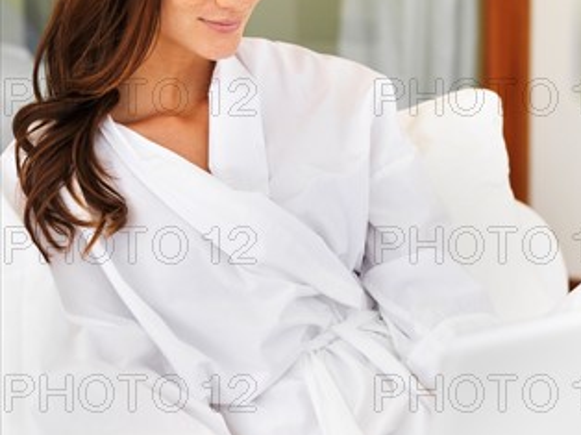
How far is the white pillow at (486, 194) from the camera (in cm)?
215.6
